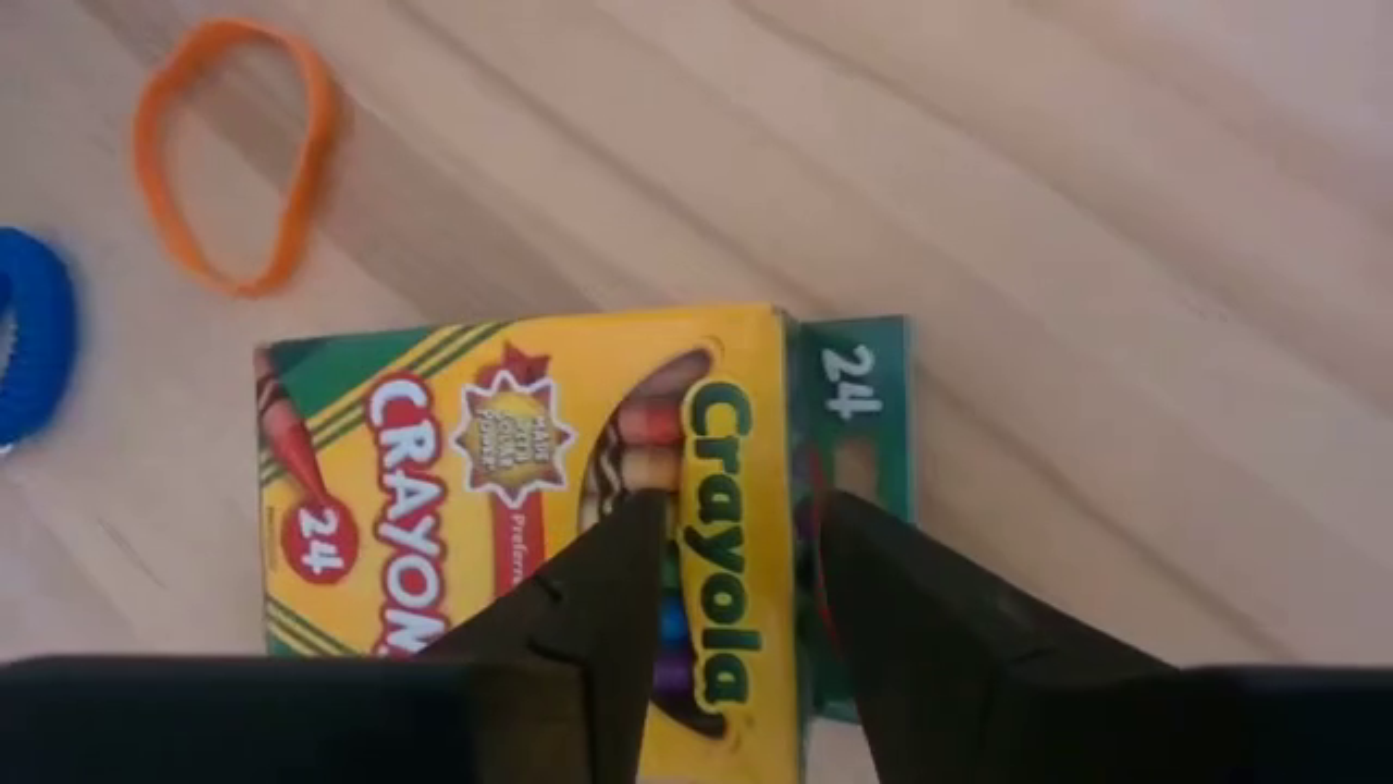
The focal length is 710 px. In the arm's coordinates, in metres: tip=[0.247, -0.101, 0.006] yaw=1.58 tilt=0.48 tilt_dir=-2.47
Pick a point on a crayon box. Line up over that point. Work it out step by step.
Crayon box: pixel (462, 438)
Spot straight below the gripper: (758, 515)
Error right in the image ≈ -0.045 m
Error up in the image ≈ 0.011 m
Image right, in the arm's axes = (cos(yaw), sin(yaw)) = (cos(1.58), sin(1.58)) = (-0.009, 1.000)
Image up, in the arm's axes = (-sin(yaw), cos(yaw)) = (-1.000, -0.009)
Move = error right × image right + error up × image up = -0.045 × (-0.009, 1.000) + 0.011 × (-1.000, -0.009) = (-0.011, -0.045) m
New position = tip + move = (0.247, -0.101) + (-0.011, -0.045) = (0.236, -0.146) m
Length of the move = √((-0.011)² + (-0.045)²) = 0.046 m
Lined up already (within 0.02 m)? 0.046 ≥ 0.02, so no
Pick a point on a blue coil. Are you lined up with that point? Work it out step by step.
Blue coil: pixel (35, 284)
Spot straight below the gripper: (758, 515)
Error right in the image ≈ -0.182 m
Error up in the image ≈ 0.046 m
Image right, in the arm's axes = (cos(yaw), sin(yaw)) = (cos(1.58), sin(1.58)) = (-0.009, 1.000)
Image up, in the arm's axes = (-sin(yaw), cos(yaw)) = (-1.000, -0.009)
Move = error right × image right + error up × image up = -0.182 × (-0.009, 1.000) + 0.046 × (-1.000, -0.009) = (-0.044, -0.182) m
New position = tip + move = (0.247, -0.101) + (-0.044, -0.182) = (0.203, -0.283) m
Length of the move = √((-0.044)² + (-0.182)²) = 0.187 m
Lined up (within 0.02 m)? 0.187 ≥ 0.02, so no
